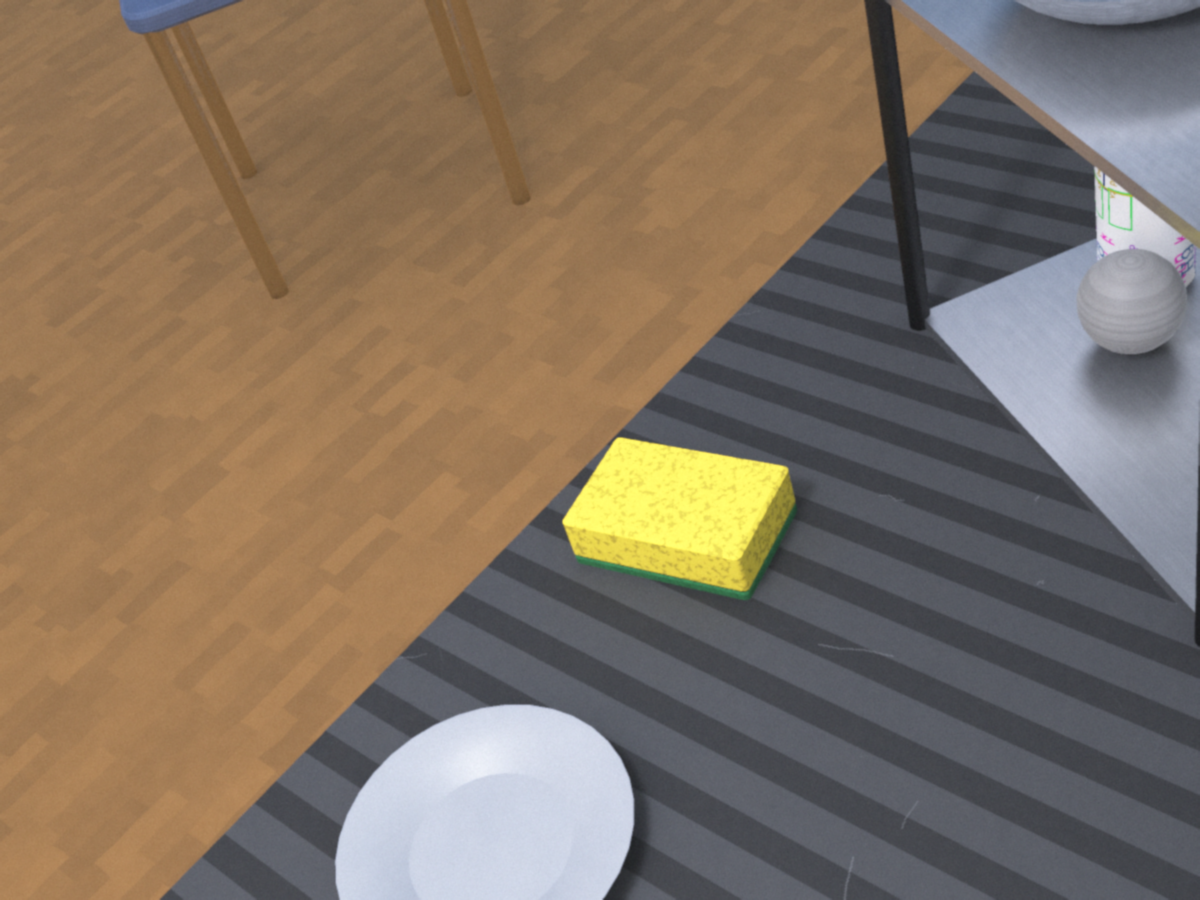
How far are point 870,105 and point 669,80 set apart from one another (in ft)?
1.16

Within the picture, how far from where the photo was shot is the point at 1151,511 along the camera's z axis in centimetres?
76.0

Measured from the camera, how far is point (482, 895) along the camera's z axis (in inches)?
27.48

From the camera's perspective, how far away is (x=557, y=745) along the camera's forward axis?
2.426 ft

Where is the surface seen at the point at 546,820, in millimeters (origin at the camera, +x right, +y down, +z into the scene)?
(-25, 174, 719)

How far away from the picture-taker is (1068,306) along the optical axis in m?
0.89

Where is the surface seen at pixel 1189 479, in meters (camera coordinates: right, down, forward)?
(0.295, 0.015, 0.769)

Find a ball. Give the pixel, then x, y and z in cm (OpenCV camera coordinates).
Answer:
(1131, 301), at (27.9, -7.8, 80.6)

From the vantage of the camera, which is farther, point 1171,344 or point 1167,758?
point 1171,344

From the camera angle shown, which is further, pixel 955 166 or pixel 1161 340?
pixel 955 166

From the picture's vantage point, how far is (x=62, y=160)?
8.970 ft

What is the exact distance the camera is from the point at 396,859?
0.72m

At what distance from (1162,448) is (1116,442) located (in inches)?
0.90

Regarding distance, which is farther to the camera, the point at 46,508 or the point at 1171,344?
the point at 46,508

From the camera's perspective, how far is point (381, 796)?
29.16 inches

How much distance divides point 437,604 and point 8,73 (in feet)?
6.37

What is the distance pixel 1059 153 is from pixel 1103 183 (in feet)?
0.60

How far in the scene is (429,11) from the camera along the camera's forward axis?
2.44 m
